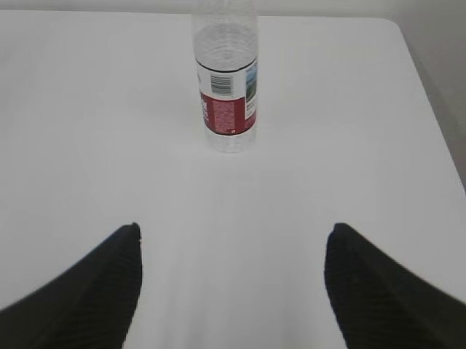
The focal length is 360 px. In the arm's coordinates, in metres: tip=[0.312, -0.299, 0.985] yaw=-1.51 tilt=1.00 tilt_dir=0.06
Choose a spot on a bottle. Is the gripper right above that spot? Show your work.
Bottle: pixel (226, 87)
Where the gripper would land: (227, 331)
Error right in the image ≈ 0.002 m
Error up in the image ≈ 0.206 m
Image right, in the arm's axes = (cos(yaw), sin(yaw)) = (cos(-1.51), sin(-1.51)) = (0.061, -0.998)
Image up, in the arm's axes = (-sin(yaw), cos(yaw)) = (0.998, 0.061)
Move = error right × image right + error up × image up = 0.002 × (0.061, -0.998) + 0.206 × (0.998, 0.061) = (0.206, 0.011) m
Target = tip + move = (0.312, -0.299) + (0.206, 0.011) = (0.518, -0.288) m
Distance to move = √(0.206² + 0.011²) = 0.206 m
Lined up (within 0.02 m)? 0.206 ≥ 0.02, so no
